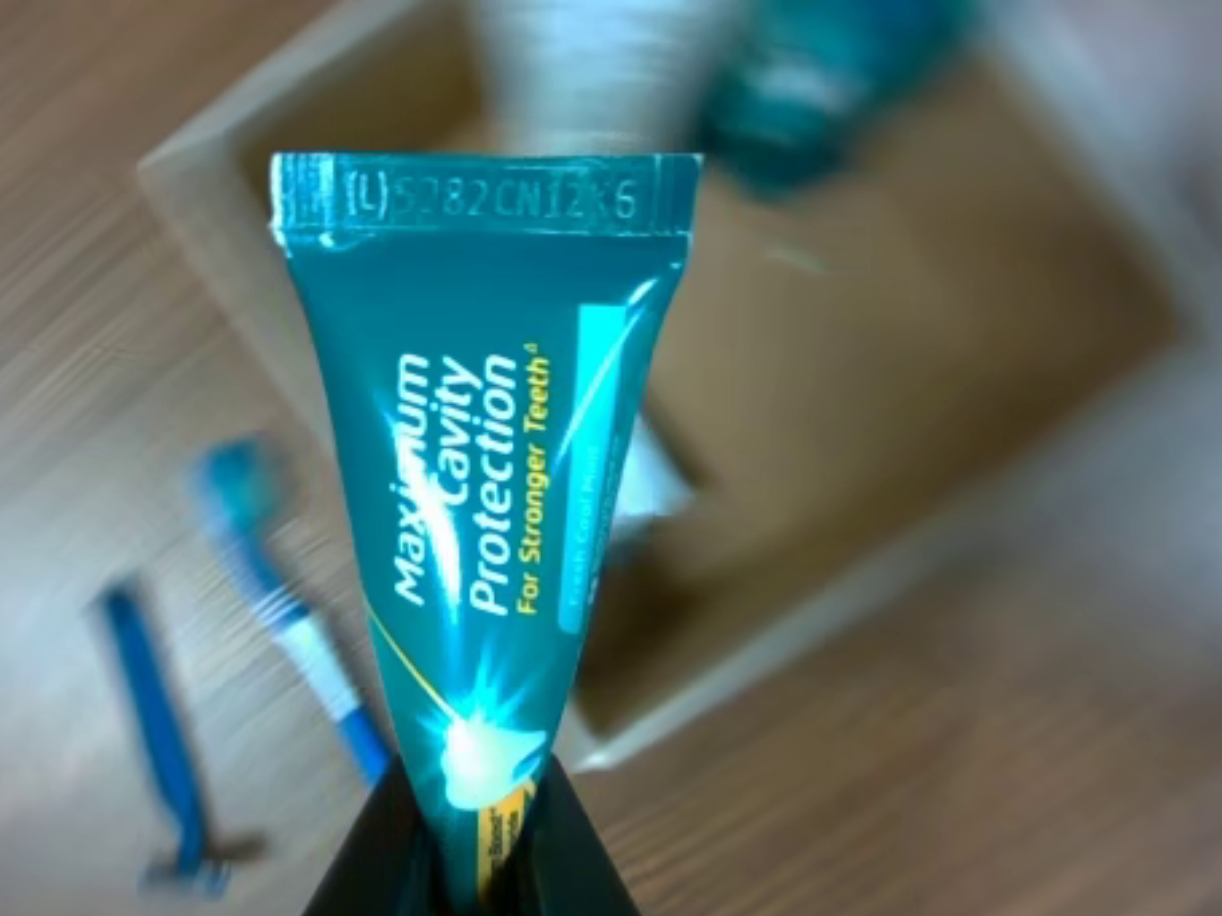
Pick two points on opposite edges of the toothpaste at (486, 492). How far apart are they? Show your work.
Real span ≈ 6.4 cm
Edges: (486, 159), (486, 911)
Apparent span = 911 − 159 = 752 px
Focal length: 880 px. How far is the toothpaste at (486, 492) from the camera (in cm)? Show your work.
Distance = focal length × real span ÷ apparent span = 880 × 6.4 ÷ 752 = 7.5 cm
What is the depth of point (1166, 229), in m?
0.294
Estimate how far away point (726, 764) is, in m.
0.308
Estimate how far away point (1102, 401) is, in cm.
29.6
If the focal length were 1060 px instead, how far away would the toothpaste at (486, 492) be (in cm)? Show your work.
Distance = focal length × real span ÷ apparent span = 1060 × 6.4 ÷ 752 = 9.0 cm
